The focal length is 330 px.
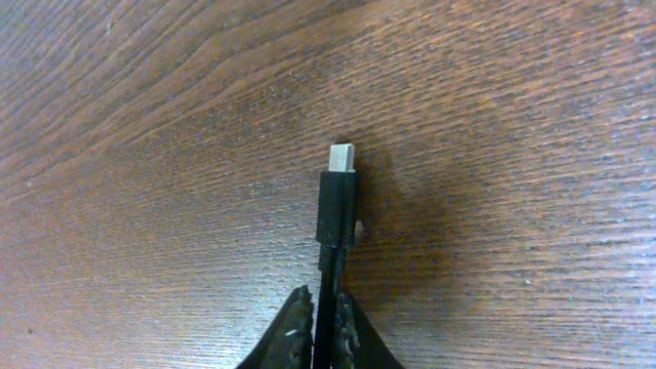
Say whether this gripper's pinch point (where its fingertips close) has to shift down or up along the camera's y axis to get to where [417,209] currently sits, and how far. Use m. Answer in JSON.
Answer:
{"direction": "up", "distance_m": 0.028}

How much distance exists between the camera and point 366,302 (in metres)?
0.096

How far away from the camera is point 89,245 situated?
167 millimetres

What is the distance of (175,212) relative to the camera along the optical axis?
128 mm

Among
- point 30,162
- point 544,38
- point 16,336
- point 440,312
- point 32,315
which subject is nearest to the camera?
point 544,38

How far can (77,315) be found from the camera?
194mm

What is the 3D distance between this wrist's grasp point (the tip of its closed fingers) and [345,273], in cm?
1.1

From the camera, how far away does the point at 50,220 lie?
0.596ft

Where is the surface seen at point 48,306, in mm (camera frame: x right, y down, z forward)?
(-178, 80, 212)

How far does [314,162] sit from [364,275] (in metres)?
0.035

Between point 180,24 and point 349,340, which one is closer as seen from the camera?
point 349,340

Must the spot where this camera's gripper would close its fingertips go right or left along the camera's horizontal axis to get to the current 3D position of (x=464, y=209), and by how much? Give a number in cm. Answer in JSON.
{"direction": "right", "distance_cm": 3.3}

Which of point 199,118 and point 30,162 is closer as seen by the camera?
point 199,118

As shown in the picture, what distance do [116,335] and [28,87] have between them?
133mm

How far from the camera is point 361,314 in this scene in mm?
76

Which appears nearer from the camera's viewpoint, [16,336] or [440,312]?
[440,312]

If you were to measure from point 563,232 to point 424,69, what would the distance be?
45 mm

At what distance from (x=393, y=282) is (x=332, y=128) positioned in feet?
0.146

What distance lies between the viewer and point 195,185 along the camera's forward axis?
119 millimetres

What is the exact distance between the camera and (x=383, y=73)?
7.9cm

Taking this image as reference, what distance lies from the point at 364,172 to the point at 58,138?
156 millimetres

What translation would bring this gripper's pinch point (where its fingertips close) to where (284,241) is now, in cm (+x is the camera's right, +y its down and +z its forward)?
(-1.3, -1.7, 1.0)

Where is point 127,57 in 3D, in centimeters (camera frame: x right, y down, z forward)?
(-7.3, -4.6, 12.1)

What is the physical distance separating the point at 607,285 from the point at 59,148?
21.1cm

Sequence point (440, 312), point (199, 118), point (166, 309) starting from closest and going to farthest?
point (440, 312) < point (199, 118) < point (166, 309)

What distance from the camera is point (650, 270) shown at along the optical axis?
0.063 metres

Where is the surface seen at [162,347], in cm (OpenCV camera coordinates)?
(-7.7, 7.8, 15.5)
